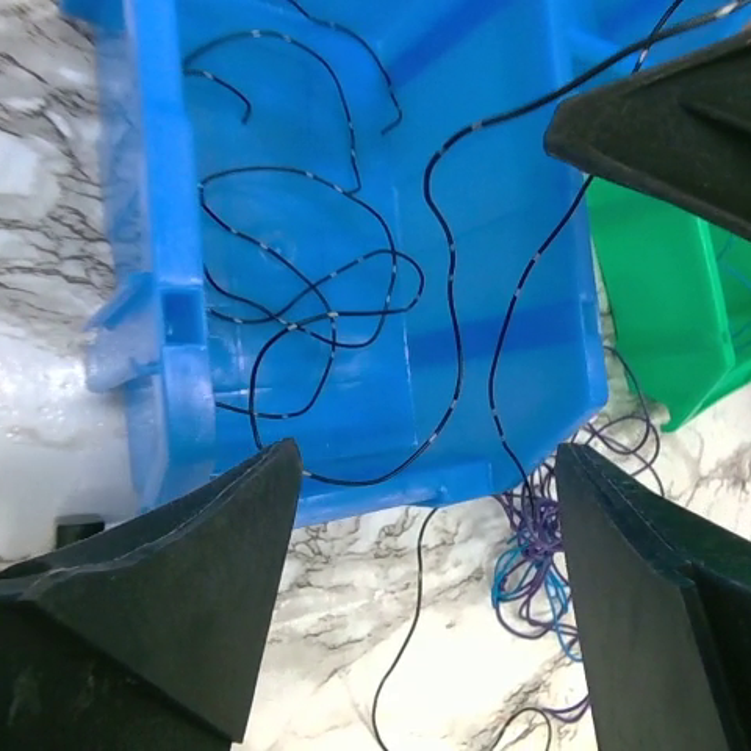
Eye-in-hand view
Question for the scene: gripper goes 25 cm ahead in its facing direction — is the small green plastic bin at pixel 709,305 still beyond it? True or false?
False
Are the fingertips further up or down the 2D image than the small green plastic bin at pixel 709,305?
Down
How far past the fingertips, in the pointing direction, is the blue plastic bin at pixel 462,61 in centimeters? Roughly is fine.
About 19 cm
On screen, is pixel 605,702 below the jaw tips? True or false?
True
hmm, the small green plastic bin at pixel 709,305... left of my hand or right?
Right
